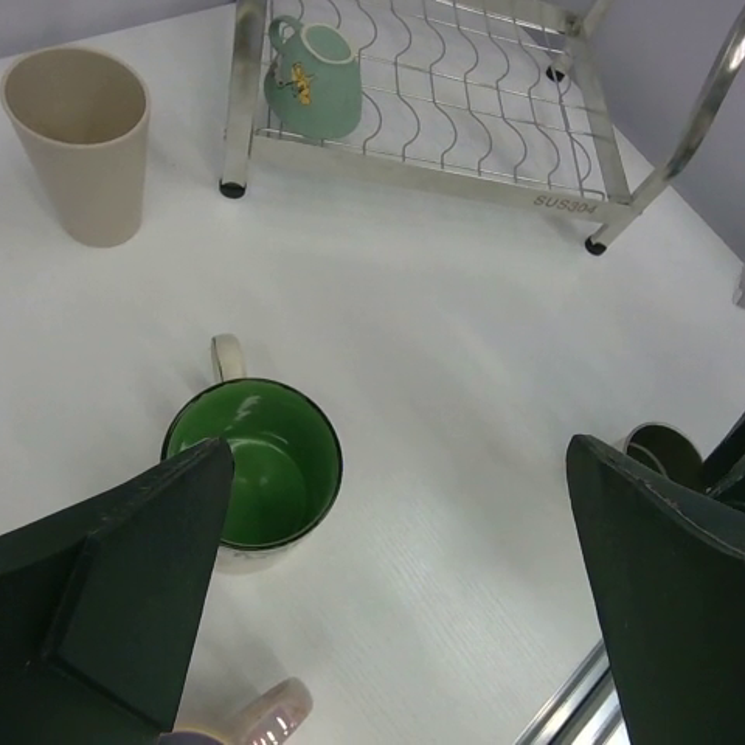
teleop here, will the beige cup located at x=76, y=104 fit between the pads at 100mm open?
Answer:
Yes.
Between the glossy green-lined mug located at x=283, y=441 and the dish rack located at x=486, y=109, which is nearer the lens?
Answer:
The glossy green-lined mug is closer to the camera.
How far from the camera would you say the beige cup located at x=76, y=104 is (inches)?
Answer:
About 16.9in.
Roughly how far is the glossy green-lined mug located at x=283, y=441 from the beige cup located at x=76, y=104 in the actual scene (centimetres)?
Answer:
Around 28.2cm.
